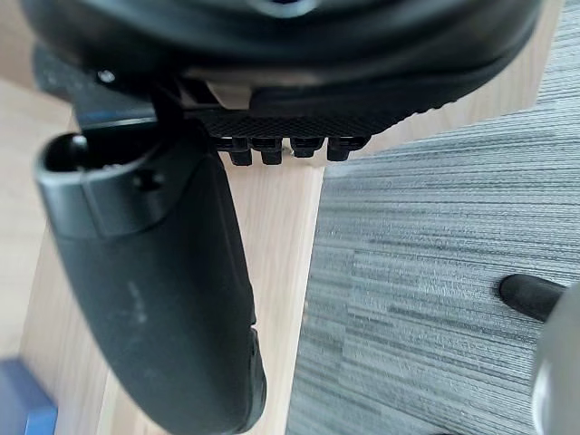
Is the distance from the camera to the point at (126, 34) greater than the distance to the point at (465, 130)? No
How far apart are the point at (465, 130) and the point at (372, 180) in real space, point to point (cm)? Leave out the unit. 21.5
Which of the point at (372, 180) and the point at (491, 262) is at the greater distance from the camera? point at (372, 180)
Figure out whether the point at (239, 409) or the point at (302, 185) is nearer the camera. point at (239, 409)
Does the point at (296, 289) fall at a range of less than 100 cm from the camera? Yes
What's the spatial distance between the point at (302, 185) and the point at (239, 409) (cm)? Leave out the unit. 65.0
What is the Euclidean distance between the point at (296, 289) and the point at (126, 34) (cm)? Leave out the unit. 68.0
